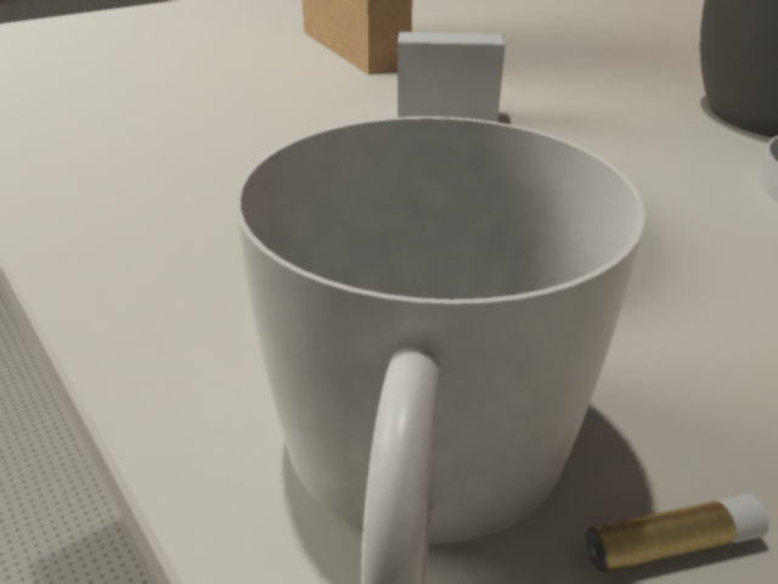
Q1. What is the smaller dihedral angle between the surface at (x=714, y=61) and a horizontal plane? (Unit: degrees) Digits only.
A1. 76

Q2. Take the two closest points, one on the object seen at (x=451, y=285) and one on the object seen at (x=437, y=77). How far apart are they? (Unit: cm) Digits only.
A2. 20.2

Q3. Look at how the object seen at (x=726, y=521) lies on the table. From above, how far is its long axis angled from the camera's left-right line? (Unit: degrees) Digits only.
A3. 14

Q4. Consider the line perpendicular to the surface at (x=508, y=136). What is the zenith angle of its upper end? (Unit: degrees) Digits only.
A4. 89

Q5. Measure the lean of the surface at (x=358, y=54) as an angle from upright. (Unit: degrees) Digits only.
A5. 0

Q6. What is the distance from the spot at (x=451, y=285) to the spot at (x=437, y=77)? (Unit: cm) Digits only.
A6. 20.6

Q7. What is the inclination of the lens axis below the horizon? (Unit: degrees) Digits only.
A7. 34

